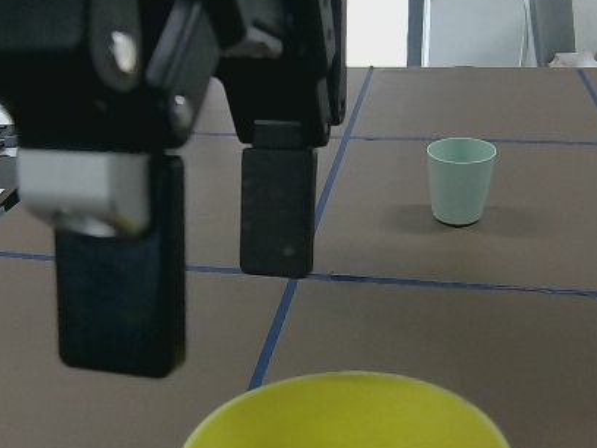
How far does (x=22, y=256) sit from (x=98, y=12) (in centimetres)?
73.9

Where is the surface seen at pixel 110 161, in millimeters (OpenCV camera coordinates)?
(-28, -9, 101)

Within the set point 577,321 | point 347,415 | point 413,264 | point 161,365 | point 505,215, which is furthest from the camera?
point 505,215

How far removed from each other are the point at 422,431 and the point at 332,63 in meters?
0.109

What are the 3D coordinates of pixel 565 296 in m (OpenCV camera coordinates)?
(0.260, 0.071, 0.656)

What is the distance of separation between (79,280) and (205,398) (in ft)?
1.494

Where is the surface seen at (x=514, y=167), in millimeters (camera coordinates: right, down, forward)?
(294, -76, 929)

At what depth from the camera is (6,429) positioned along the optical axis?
526 mm

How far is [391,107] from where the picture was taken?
1164mm

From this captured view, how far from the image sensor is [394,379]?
0.574ft

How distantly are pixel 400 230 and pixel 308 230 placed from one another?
595mm

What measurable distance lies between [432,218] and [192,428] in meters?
0.410

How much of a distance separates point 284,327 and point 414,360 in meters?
0.127

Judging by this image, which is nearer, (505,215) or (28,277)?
(28,277)

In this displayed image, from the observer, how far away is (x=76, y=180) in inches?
4.03

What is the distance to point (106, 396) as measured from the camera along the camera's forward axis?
21.96 inches

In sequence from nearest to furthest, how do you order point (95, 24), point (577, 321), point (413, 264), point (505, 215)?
point (95, 24) → point (577, 321) → point (413, 264) → point (505, 215)

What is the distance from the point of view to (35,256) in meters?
0.765

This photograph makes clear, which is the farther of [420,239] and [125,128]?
[420,239]

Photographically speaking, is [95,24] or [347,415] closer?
[95,24]

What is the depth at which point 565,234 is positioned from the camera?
0.763 meters

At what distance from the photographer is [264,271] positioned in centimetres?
20.4

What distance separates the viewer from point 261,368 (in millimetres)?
580
